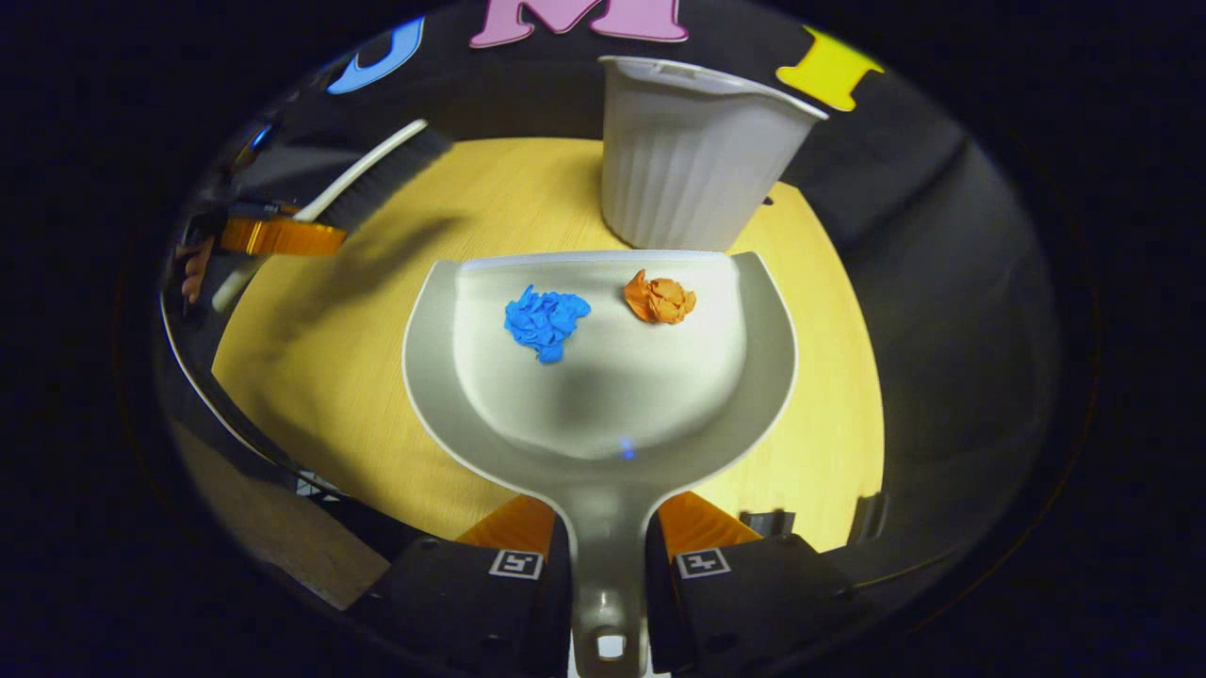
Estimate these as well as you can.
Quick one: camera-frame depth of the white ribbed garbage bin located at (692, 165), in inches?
7.4 in
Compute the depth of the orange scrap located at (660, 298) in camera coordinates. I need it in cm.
17.1 cm
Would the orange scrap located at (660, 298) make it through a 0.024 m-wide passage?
Nope
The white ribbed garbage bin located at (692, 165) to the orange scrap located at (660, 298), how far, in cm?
13.5 cm
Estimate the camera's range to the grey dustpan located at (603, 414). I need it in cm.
16.0 cm
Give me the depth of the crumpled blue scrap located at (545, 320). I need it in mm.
177 mm
